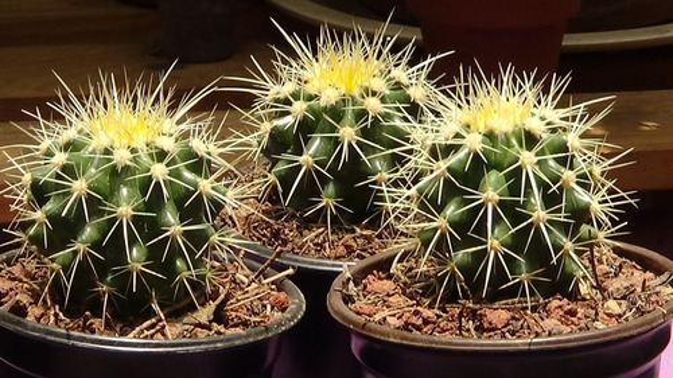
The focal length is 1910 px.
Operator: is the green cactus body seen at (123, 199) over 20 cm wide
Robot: no
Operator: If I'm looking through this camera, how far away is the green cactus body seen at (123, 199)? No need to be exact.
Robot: 56 cm
